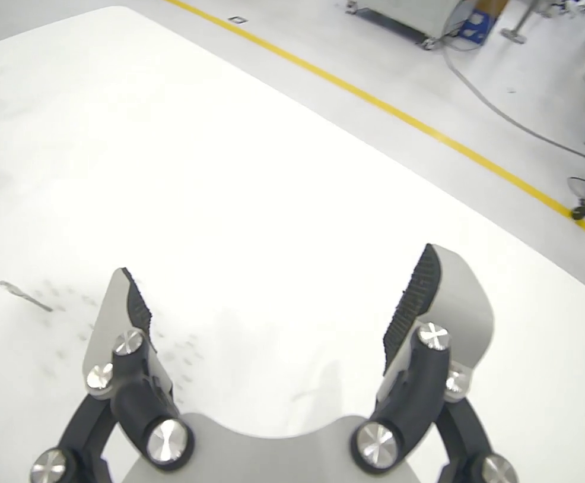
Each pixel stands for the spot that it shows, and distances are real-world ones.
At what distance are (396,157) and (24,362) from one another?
1.68m

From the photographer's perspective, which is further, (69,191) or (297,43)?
(297,43)

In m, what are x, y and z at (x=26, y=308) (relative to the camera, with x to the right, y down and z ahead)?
(-0.203, 0.051, 0.191)

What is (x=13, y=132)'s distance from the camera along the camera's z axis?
285mm

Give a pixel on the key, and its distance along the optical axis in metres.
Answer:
(21, 294), 0.194 metres

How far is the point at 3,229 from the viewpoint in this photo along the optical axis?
221 mm

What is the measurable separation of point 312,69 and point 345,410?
2.18 meters

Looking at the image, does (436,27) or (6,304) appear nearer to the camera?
(6,304)

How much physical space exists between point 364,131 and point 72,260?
1.69 meters

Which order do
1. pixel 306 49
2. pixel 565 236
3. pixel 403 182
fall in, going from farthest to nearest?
pixel 306 49 → pixel 565 236 → pixel 403 182

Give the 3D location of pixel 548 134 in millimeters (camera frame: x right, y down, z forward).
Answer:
(1802, -751, 2056)

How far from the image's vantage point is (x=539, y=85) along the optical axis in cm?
255.2

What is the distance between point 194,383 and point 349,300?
5.55 inches

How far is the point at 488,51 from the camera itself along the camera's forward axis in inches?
109.39

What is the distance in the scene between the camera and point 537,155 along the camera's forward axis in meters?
1.86

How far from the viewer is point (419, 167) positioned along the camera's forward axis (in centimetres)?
155.8

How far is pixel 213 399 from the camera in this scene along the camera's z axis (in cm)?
18.7

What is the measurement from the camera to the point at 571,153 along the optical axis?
1.97m
